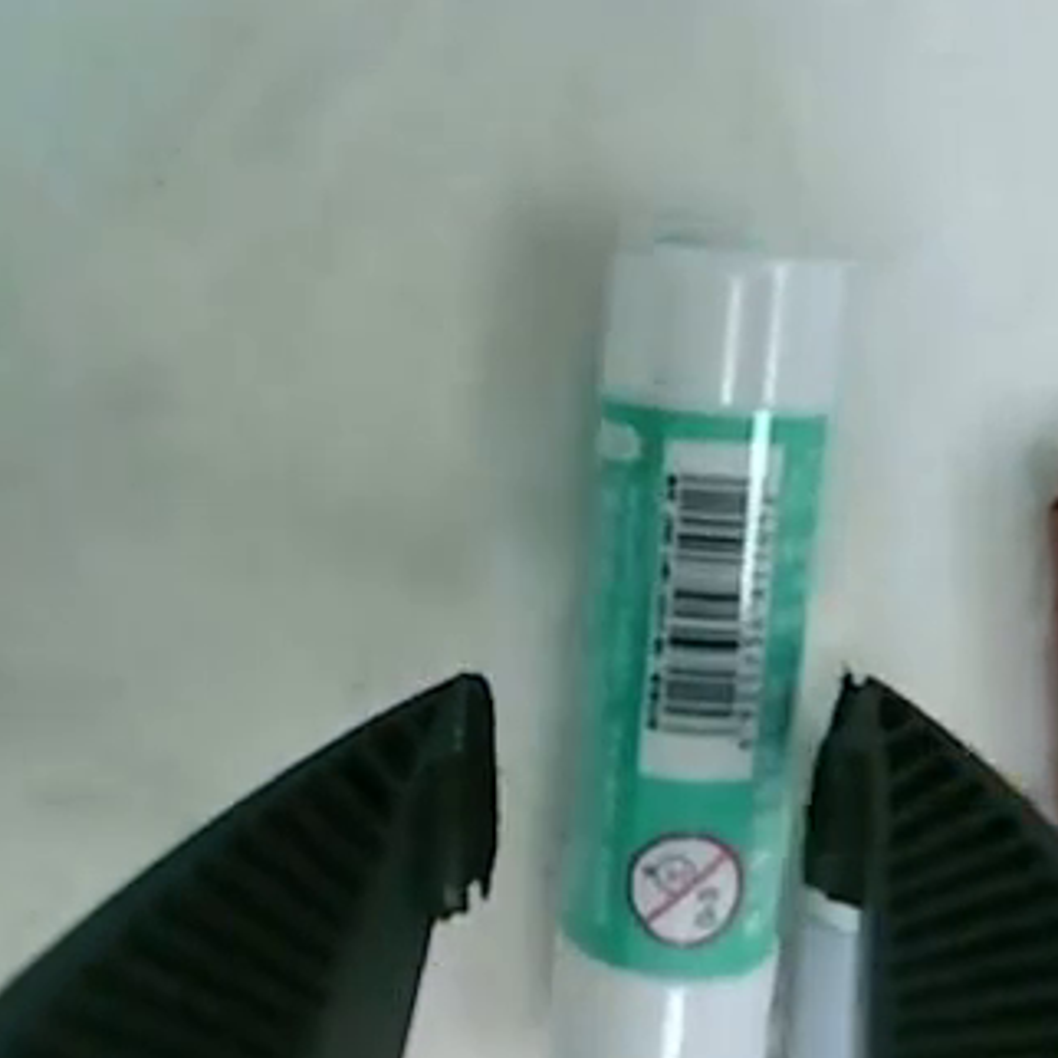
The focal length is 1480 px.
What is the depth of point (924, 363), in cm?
14.6
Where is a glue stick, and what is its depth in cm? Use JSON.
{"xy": [714, 458], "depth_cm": 13.2}
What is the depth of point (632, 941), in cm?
14.1
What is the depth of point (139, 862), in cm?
15.0
